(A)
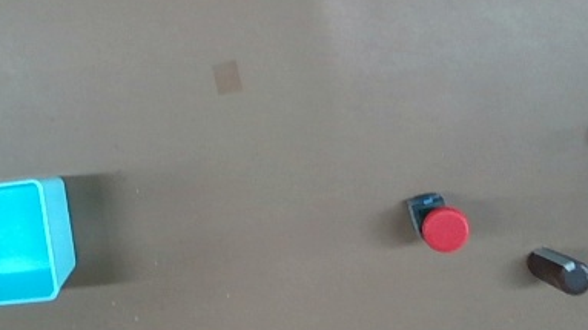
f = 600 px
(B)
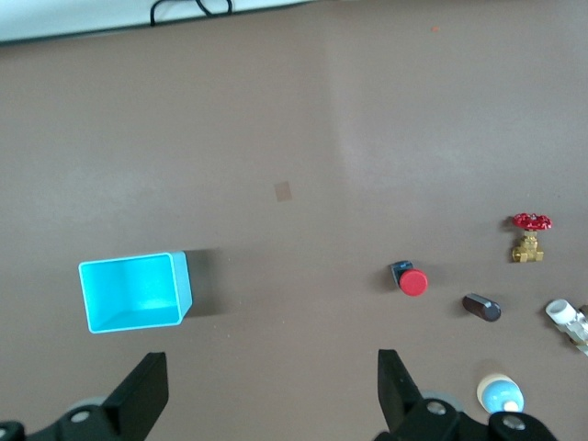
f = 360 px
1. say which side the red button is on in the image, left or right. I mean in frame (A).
right
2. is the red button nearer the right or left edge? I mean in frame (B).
right
